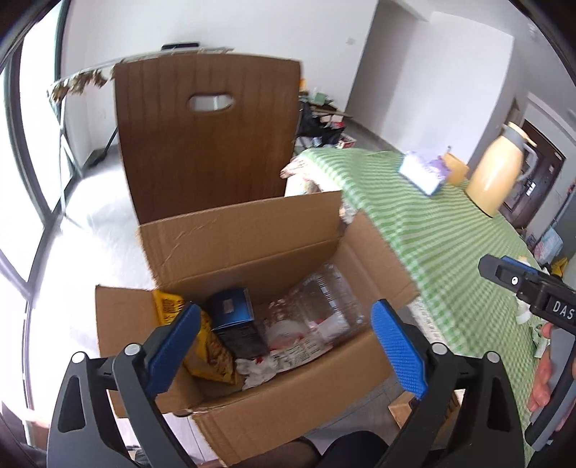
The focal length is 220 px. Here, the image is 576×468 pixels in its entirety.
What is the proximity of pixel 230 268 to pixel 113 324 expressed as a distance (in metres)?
0.167

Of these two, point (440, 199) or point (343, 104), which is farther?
point (343, 104)

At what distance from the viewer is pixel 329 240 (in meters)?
0.351

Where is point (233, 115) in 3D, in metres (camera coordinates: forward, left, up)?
(0.382, 0.103, 0.253)

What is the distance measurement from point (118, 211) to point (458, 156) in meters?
3.551

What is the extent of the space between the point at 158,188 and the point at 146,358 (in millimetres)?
412

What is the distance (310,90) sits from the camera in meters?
1.805

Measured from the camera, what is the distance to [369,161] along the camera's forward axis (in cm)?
43.3

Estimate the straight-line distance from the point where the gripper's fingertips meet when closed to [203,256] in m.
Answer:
0.168

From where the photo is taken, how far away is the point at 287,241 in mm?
316

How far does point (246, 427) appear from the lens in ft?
0.564

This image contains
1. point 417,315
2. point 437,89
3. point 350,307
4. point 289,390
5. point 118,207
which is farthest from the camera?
point 437,89

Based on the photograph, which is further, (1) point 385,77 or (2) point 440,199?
(1) point 385,77

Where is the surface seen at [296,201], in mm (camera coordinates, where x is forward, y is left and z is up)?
(303, -15, 56)

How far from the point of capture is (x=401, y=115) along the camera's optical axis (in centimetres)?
262.6

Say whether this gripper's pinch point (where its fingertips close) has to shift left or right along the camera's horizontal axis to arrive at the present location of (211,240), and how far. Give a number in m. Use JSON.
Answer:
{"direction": "left", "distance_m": 0.090}

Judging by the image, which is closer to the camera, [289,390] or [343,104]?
[289,390]

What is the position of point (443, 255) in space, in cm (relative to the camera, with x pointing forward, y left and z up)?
(26.9, -23.5, -2.0)

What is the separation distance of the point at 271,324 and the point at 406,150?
3379mm

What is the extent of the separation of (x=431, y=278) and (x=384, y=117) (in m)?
3.679

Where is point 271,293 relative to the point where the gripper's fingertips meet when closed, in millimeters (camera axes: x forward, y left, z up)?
(257, 24, -57)

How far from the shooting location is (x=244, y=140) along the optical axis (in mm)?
422

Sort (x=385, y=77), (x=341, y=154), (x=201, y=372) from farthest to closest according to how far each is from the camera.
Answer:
(x=385, y=77)
(x=341, y=154)
(x=201, y=372)

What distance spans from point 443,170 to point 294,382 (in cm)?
50.3

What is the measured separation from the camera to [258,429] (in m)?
0.174

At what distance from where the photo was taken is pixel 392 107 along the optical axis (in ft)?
8.870

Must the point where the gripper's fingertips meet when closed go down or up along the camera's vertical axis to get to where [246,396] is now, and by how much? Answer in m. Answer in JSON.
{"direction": "down", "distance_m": 0.136}
